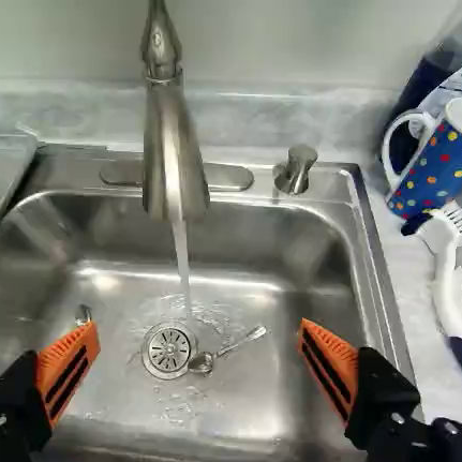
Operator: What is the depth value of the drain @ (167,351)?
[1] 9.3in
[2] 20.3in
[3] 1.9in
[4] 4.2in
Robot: [2] 20.3in
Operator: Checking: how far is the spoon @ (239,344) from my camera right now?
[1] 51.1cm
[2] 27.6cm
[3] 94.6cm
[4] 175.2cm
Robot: [1] 51.1cm
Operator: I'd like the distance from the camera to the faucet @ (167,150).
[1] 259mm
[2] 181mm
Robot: [2] 181mm
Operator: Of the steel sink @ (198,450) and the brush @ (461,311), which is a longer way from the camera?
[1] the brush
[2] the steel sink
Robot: [2] the steel sink
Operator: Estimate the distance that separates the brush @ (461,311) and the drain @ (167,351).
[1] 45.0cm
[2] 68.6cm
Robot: [1] 45.0cm
